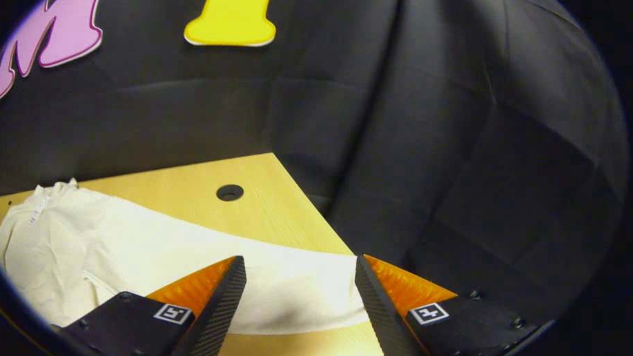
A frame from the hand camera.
From the viewpoint of this photo, the spot at (225, 212) is 35 centimeters away.
From the viewpoint of this photo, the spot at (357, 212) is 64 centimeters away.
From the viewpoint of this photo, the spot at (480, 194) is 43 centimeters away.
From the viewpoint of this photo, the spot at (462, 172) is 47 centimeters away.
From the viewpoint of this photo, the spot at (255, 319) is 20 centimeters away.
From the viewpoint of this photo, the spot at (373, 238) is 67 centimeters away.
